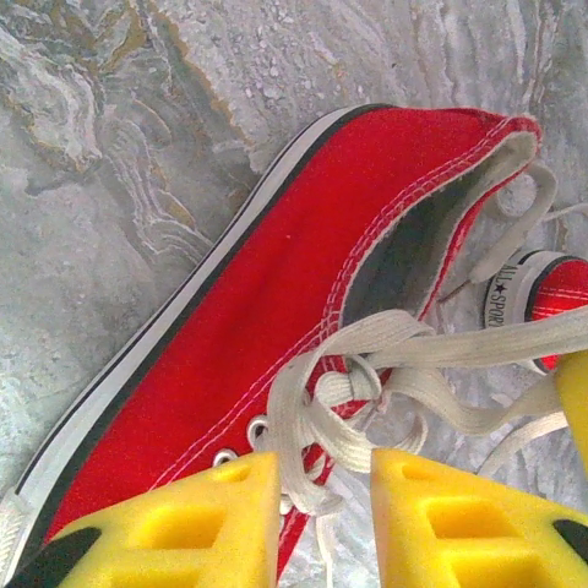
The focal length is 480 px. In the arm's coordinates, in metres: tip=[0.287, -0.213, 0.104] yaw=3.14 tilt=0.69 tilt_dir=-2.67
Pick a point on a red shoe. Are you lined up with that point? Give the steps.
Red shoe: at (273, 282)
Spot straight below the gripper: (241, 418)
Gap right in the image ≈ 0.018 m
Gap up in the image ≈ 0.031 m
Image right, in the arm's axes = (cos(yaw), sin(yaw)) = (cos(3.14), sin(3.14)) = (-1.000, 0.002)
Image up, in the arm's axes = (-sin(yaw), cos(yaw)) = (-0.002, -1.000)
Move = gap right * image right + gap up * image up = 0.018 * (-1.000, 0.002) + 0.031 * (-0.002, -1.000) = (-0.018, -0.031) m
Target = tip + move = (0.287, -0.213) + (-0.018, -0.031) = (0.269, -0.244) m
Distance to move = sqrt((-0.018)^2 + (-0.031)^2) = 0.036 m
Lined up (within 0.02 m)? 0.036 >= 0.02, so no
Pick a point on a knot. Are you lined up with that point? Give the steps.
Knot: at (348, 386)
Spot straight below the gripper: (241, 418)
Gap right in the image ≈ 0.023 m
Gap up in the image ≈ 0.007 m
Image right, in the arm's axes = (cos(yaw), sin(yaw)) = (cos(3.14), sin(3.14)) = (-1.000, 0.002)
Image up, in the arm's axes = (-sin(yaw), cos(yaw)) = (-0.002, -1.000)
Move = gap right * image right + gap up * image up = 0.023 * (-1.000, 0.002) + 0.007 * (-0.002, -1.000) = (-0.023, -0.007) m
Target = tip + move = (0.287, -0.213) + (-0.023, -0.007) = (0.264, -0.220) m
Distance to move = sqrt((-0.023)^2 + (-0.007)^2) = 0.024 m
Lined up (within 0.02 m)? 0.024 >= 0.02, so no
